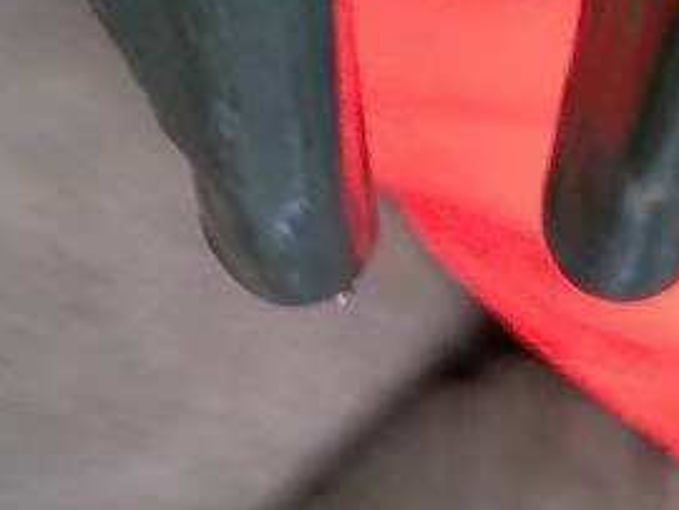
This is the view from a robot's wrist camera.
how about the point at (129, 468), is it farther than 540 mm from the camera no
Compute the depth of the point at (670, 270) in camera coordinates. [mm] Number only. 85
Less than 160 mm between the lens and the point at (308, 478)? no
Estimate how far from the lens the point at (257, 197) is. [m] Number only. 0.072
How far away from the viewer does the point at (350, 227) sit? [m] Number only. 0.077
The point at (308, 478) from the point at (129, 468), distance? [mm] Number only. 60
